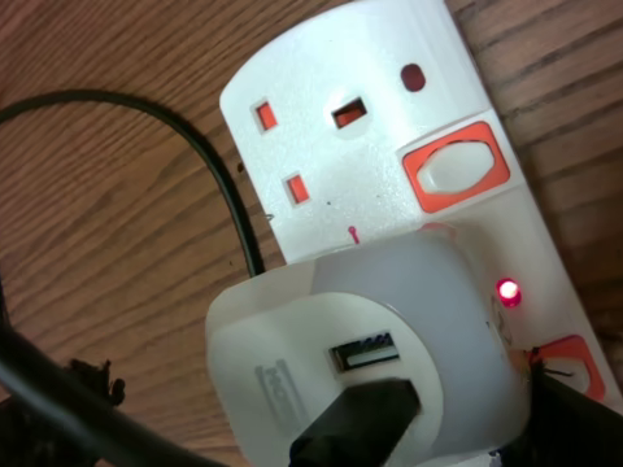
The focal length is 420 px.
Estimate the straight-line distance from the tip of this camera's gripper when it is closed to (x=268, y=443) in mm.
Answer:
15

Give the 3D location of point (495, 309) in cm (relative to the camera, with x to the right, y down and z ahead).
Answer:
(3.4, 1.4, 7.7)

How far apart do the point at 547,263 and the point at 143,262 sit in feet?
0.51

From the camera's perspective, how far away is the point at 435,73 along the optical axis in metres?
0.10

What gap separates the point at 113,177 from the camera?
0.18m

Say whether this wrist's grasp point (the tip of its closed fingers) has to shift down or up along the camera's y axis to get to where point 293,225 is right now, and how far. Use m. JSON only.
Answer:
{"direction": "up", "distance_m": 0.037}

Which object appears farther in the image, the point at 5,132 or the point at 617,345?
the point at 5,132

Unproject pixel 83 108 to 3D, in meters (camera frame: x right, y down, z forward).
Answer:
(-0.101, -0.056, 0.185)

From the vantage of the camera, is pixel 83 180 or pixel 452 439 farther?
pixel 83 180

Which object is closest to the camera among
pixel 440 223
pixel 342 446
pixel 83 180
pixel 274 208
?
pixel 342 446

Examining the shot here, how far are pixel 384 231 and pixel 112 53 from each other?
0.14 meters

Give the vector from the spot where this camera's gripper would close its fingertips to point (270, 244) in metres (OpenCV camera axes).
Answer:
(-0.014, -0.030, 0.059)

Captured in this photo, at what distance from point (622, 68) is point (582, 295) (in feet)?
0.19

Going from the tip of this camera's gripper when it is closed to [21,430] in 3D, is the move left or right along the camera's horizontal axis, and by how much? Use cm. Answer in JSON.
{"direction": "left", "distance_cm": 4.6}

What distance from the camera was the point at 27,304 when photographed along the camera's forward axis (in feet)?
0.76

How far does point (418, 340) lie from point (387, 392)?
1.1 cm

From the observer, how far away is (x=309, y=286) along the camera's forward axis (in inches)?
3.29

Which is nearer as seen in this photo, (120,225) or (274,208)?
(274,208)

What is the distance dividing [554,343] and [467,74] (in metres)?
0.07

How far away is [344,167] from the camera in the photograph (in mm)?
108

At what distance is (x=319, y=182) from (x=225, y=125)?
0.194ft

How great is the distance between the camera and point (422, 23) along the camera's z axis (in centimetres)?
9.7

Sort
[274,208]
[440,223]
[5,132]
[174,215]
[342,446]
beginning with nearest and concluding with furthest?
[342,446] < [440,223] < [274,208] < [174,215] < [5,132]

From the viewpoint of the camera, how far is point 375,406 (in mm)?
70

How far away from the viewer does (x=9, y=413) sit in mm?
67

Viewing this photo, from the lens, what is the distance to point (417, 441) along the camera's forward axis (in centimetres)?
7.5

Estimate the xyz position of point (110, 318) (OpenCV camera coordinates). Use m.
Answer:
(-0.096, 0.041, 0.201)
